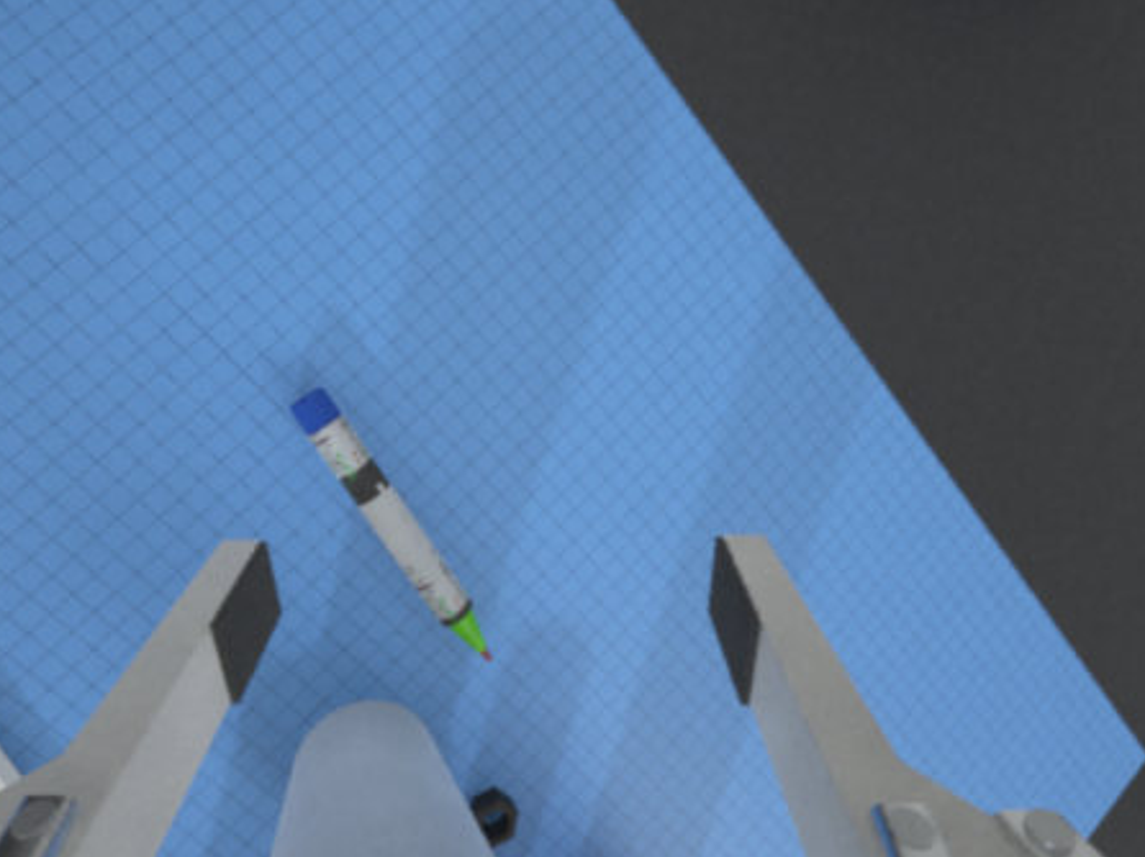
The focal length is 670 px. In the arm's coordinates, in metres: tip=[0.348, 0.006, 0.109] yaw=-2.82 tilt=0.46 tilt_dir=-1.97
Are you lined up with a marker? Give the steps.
Marker: at (388, 514)
Spot straight below the gripper: (417, 478)
Offset right in the picture: about -0.011 m
Offset up in the picture: about -0.009 m
Picture right, in the arm's axes = (cos(yaw), sin(yaw)) = (cos(-2.82), sin(-2.82)) = (-0.949, -0.316)
Picture up, in the arm's axes = (-sin(yaw), cos(yaw)) = (0.316, -0.949)
Move = offset right * picture right + offset up * picture up = -0.011 * (-0.949, -0.316) + (-0.009) * (0.316, -0.949) = (0.008, 0.012) m
New position = tip + move = (0.348, 0.006) + (0.008, 0.012) = (0.356, 0.018) m
Distance to move = sqrt(0.008^2 + 0.012^2) = 0.014 m
Lined up (within 0.02 m)? 0.014 < 0.02, so yes
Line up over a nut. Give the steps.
Nut: at (494, 804)
Spot straight below the gripper: (417, 478)
Offset right in the picture: about 0.022 m
Offset up in the picture: about -0.119 m
Picture right, in the arm's axes = (cos(yaw), sin(yaw)) = (cos(-2.82), sin(-2.82)) = (-0.949, -0.316)
Picture up, in the arm's axes = (-sin(yaw), cos(yaw)) = (0.316, -0.949)
Move = offset right * picture right + offset up * picture up = 0.022 * (-0.949, -0.316) + (-0.119) * (0.316, -0.949) = (-0.058, 0.106) m
New position = tip + move = (0.348, 0.006) + (-0.058, 0.106) = (0.290, 0.112) m
Distance to move = sqrt((-0.058)^2 + 0.106^2) = 0.121 m
Lined up already (within 0.02 m)? 0.121 >= 0.02, so no
